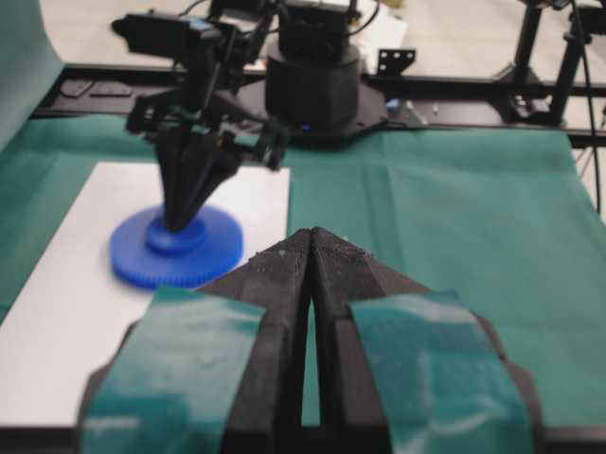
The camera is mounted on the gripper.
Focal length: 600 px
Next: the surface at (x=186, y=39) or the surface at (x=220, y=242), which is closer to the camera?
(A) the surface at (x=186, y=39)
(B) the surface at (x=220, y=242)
(A)
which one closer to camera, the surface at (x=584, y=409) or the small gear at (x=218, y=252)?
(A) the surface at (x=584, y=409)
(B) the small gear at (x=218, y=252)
(A)
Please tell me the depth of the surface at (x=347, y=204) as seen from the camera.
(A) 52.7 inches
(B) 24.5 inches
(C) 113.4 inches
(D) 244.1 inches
(B)
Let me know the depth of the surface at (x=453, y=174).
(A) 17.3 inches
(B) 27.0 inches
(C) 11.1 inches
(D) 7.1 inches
(B)
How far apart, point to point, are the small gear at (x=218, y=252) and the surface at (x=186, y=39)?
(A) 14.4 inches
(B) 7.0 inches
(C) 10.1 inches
(B)
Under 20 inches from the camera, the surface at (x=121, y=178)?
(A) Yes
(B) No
(B)
